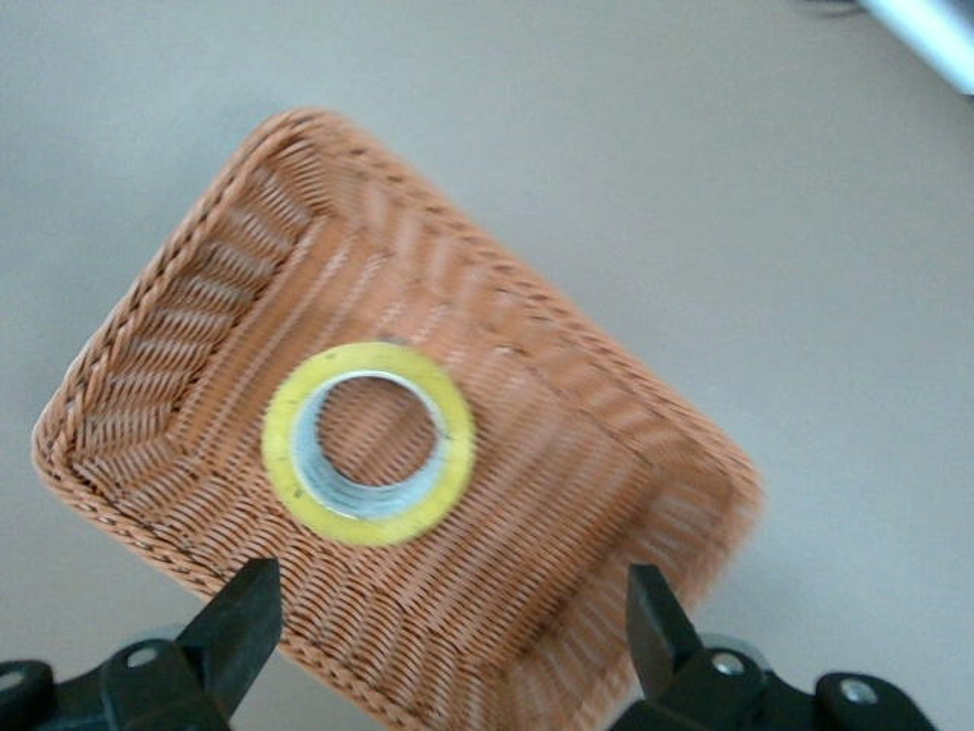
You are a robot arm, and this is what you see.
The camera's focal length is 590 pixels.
Operator: Teleop here, how wide is the tape so I can set the jaws? Measure in cm.
Robot: 11
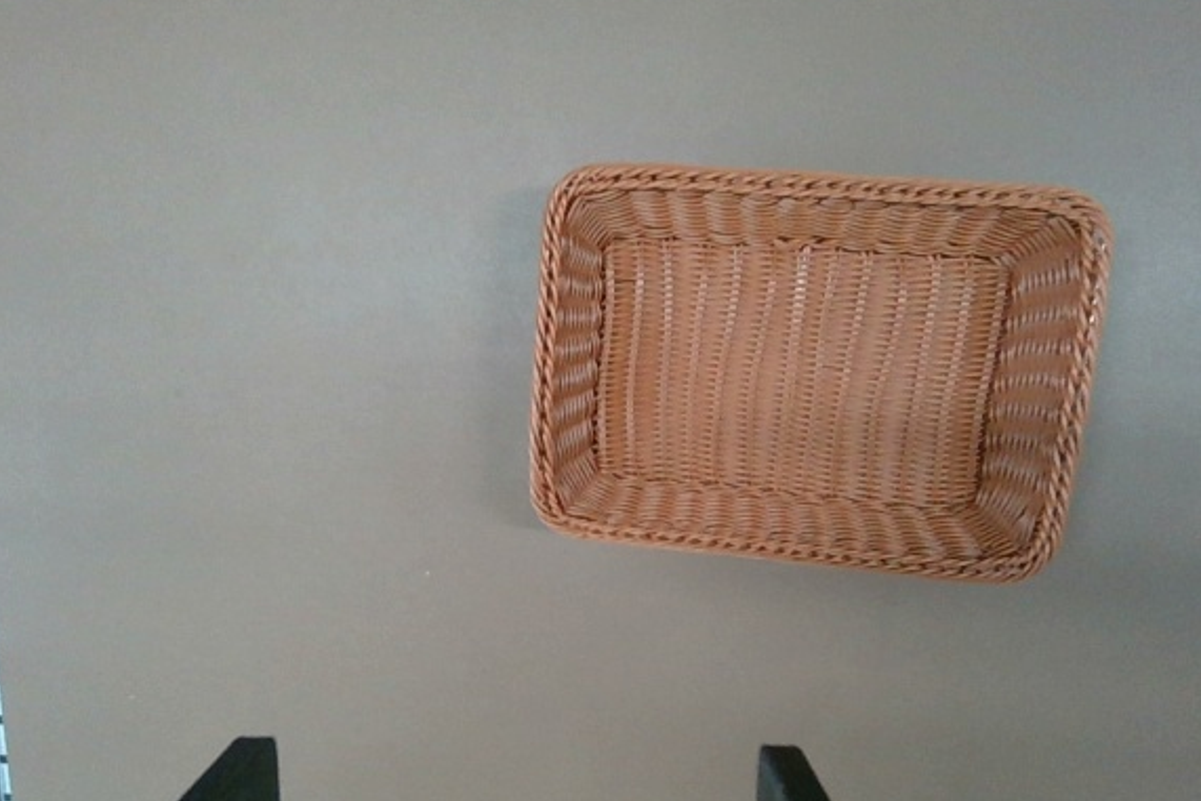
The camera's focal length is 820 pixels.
Operator: Teleop here, how wide is the brown basket so I can set the jaws? Measure in cm.
Robot: 24
